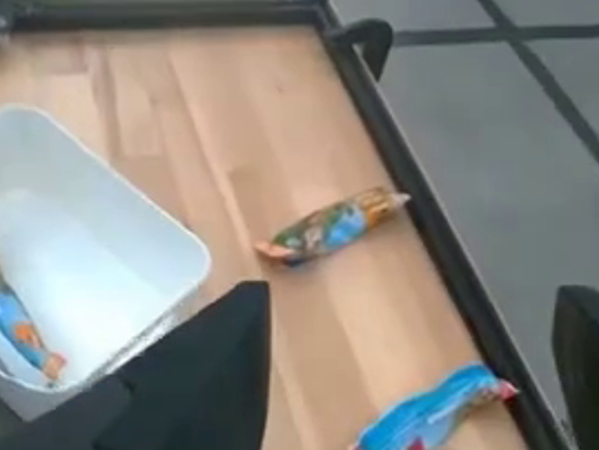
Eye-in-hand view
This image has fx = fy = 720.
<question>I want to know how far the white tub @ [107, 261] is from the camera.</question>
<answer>About 54.3 cm.</answer>
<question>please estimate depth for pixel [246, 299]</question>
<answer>Estimated at 9.6 cm.</answer>
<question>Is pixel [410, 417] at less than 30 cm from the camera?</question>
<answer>no</answer>
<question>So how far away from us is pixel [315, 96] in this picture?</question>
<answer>70.8 cm.</answer>
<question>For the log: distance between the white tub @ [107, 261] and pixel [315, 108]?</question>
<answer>Estimated: 26.3 cm.</answer>
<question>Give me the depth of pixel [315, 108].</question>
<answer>69.9 cm, roughly.</answer>
